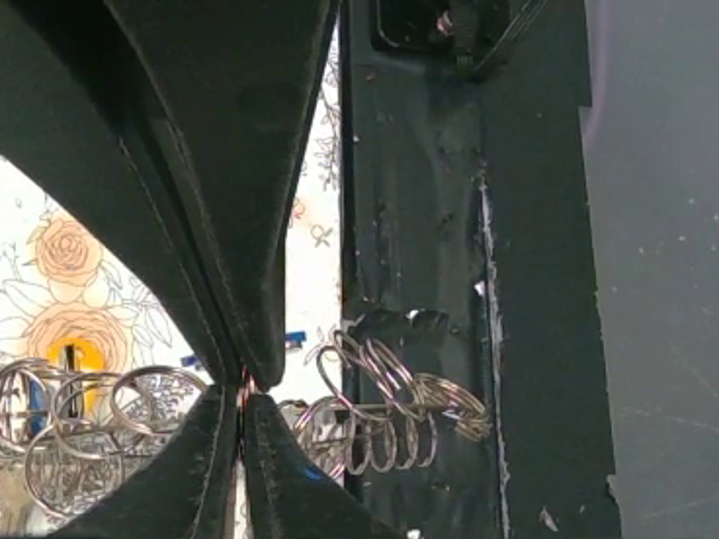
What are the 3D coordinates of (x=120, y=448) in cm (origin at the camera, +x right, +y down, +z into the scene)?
(-8.9, 6.7, 27.5)

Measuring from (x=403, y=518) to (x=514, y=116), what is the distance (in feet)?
0.65

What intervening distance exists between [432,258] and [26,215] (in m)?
0.17

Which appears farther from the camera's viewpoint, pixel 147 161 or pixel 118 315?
pixel 118 315

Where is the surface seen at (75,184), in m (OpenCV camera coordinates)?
(-0.036, -0.011, 0.094)

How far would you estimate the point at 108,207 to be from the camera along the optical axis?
9.9 centimetres

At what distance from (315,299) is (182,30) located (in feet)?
0.85

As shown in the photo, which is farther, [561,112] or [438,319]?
[561,112]

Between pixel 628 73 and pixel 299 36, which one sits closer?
pixel 299 36

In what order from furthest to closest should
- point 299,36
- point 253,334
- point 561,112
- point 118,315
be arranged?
point 561,112, point 118,315, point 253,334, point 299,36

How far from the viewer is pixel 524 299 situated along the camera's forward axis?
359 millimetres

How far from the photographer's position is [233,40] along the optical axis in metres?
0.07

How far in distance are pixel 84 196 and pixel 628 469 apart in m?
0.32

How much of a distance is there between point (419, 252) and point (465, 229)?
0.03 metres

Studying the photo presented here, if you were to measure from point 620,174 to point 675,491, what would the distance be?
15.1 cm

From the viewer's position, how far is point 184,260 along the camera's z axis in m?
0.11

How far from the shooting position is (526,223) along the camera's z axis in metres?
0.37

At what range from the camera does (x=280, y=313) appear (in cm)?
13.3

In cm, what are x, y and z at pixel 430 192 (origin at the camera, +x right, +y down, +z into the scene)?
(3.1, -3.5, 36.0)

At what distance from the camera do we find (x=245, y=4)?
2.62 inches

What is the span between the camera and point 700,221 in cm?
40.8

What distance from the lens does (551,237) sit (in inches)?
14.72

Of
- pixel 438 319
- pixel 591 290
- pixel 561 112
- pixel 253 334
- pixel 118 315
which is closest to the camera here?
pixel 253 334
